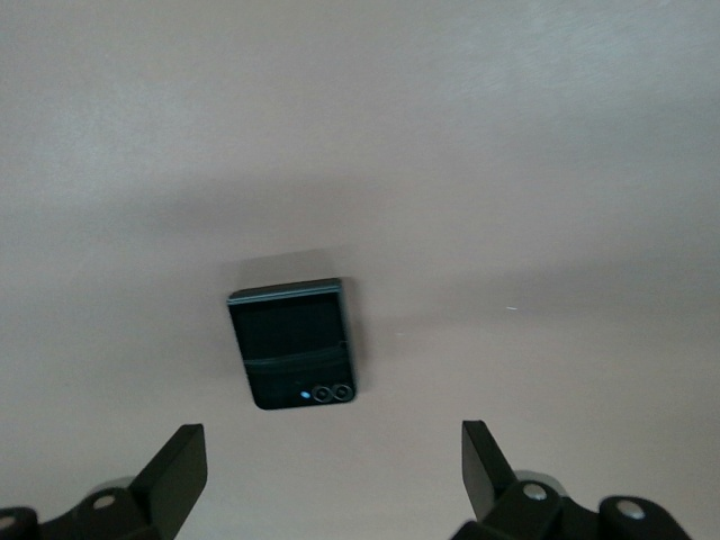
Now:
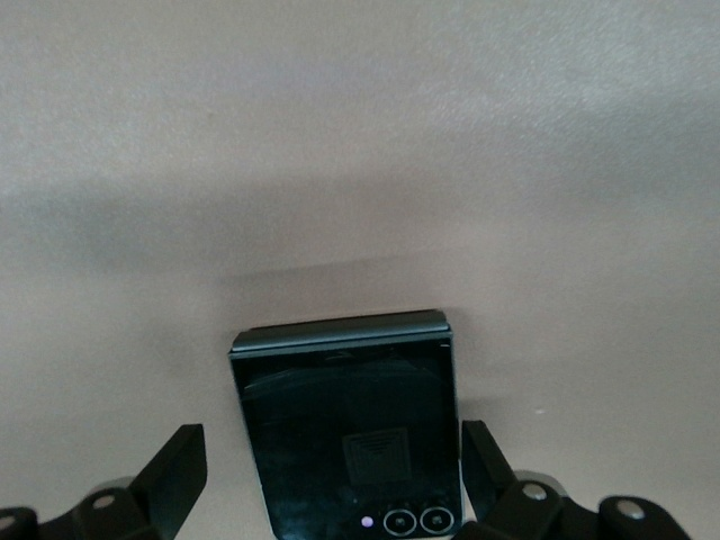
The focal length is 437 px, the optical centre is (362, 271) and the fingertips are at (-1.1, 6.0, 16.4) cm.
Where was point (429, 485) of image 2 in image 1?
[337, 372]
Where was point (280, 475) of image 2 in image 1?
[257, 367]
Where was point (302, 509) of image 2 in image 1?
[271, 388]
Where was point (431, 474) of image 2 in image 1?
[337, 366]
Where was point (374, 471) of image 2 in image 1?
[307, 365]
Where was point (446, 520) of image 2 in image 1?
[347, 392]
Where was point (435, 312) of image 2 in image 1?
[336, 279]
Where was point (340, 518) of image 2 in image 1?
[290, 393]
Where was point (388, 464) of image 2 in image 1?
[314, 361]
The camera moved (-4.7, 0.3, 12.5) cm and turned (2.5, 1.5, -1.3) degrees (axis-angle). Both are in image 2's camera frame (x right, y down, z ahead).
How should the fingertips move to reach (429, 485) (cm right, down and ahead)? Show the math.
Match in image 1: (337, 372)
Lens distortion: small
With the camera's turn undone = (337, 372) rotated by (-2.5, -1.5, 1.3) degrees = (323, 392)
Shift in x = 323 - 429 = -106 px
Pixels from centre = 323 - 362 = -39 px
Depth = (focal length * move right - pixels from centre * move ahead) / shift = (437 * (-4.7) - (-39) * 12.5) / (-106) = (-2053.9 - (-487.5)) / (-106) = -1566.4 / (-106) = 14.8 cm
Right of the camera = (x - centre x) * depth / focal length = (429 - 362) * 14.8 / 437 = 2.3 cm
Down from the camera = (y - centre y) * depth / focal length = (485 - 271) * 14.8 / 437 = 7.2 cm
Offset = (right, down, depth) - fingertips = (2.3, 7.2, 14.8) - (-1.1, 6.0, 16.4) = (3.4, 1.2, -1.6) cm
Would closing now pinch that exact spot? maybe
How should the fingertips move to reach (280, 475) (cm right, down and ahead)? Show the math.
Match in image 1: (257, 367)
Lens distortion: small
With the camera's turn undone = (257, 367) rotated by (-2.5, -1.5, 1.3) degrees = (241, 385)
Shift in y = 385 - 475 = -90 px
Pixels from centre = 385 - 271 = 114 px
Depth = (focal length * move down - pixels from centre * move ahead) / shift = (437 * 0.3 - 114 * 12.5) / (-90) = (131.1 - 1425) / (-90) = -1293.9 / (-90) = 14.4 cm
Right of the camera = (x - centre x) * depth / focal length = (280 - 362) * 14.4 / 437 = -2.7 cm
Down from the camera = (y - centre y) * depth / focal length = (475 - 271) * 14.4 / 437 = 6.7 cm
Offset = (right, down, depth) - fingertips = (-2.7, 6.7, 14.4) - (-1.1, 6.0, 16.4) = (-1.6, 0.7, -2.0) cm
Would closing now pinch that exact spot? yes
